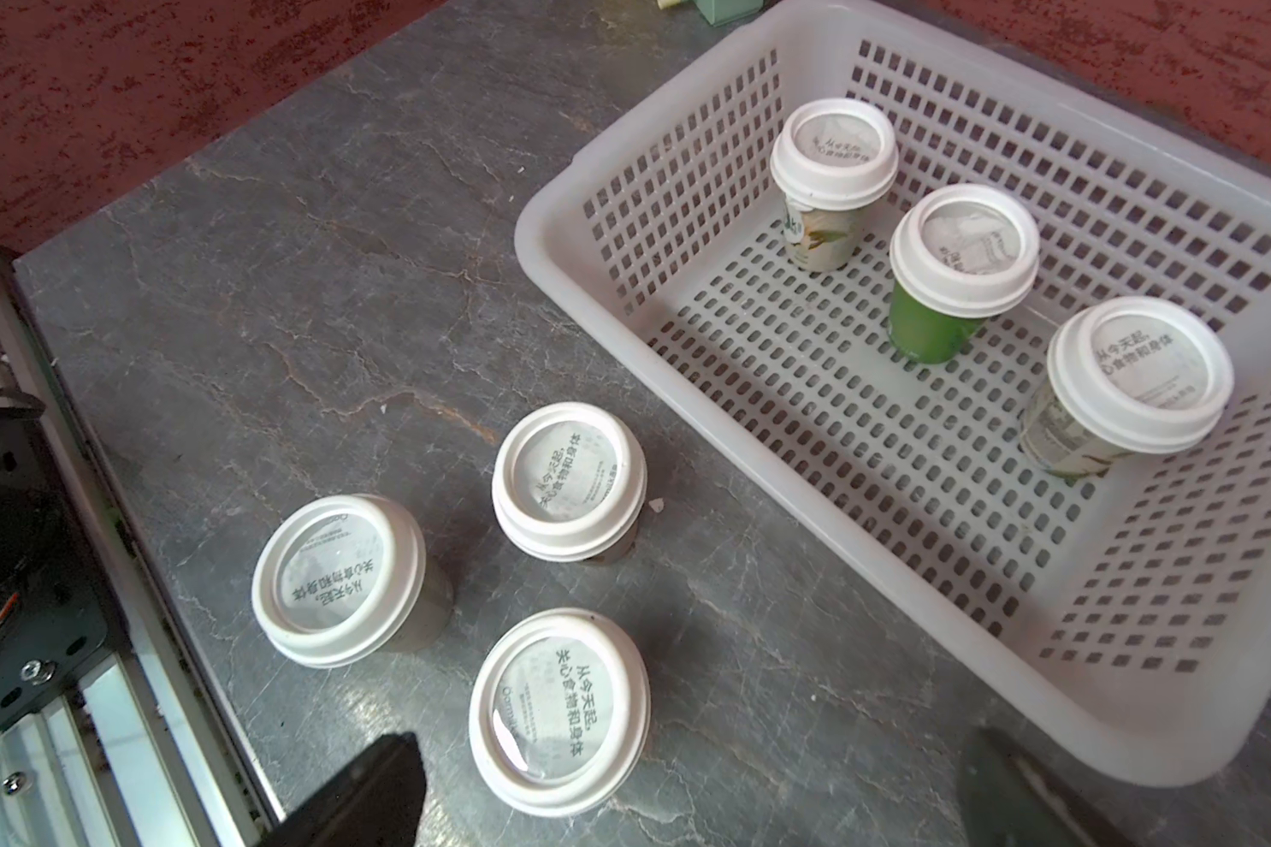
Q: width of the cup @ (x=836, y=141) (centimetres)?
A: 6.4cm
